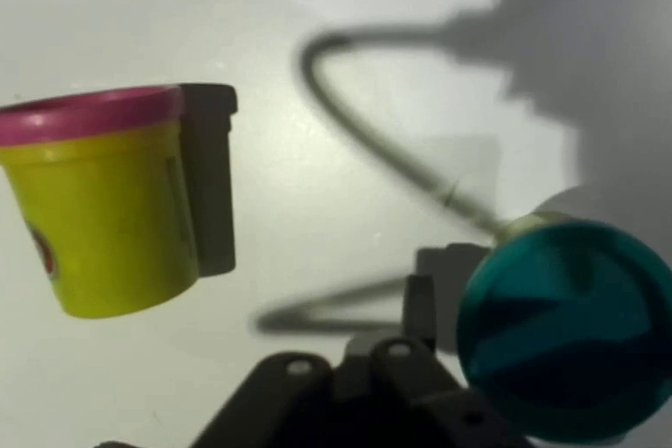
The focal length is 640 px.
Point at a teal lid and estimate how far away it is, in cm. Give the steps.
Location: (563, 282)
Edges: (494, 250), (655, 412)
Apparent span = √((655 - 494)² + (412 - 250)²) = 228 px
Actual span ≈ 5.2 cm
Distance = focal length × actual span / apparent span = 640 × 5.2 / 228 = 14.6 cm
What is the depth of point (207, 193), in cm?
19.6
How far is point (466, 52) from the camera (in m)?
0.18
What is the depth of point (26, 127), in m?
0.15
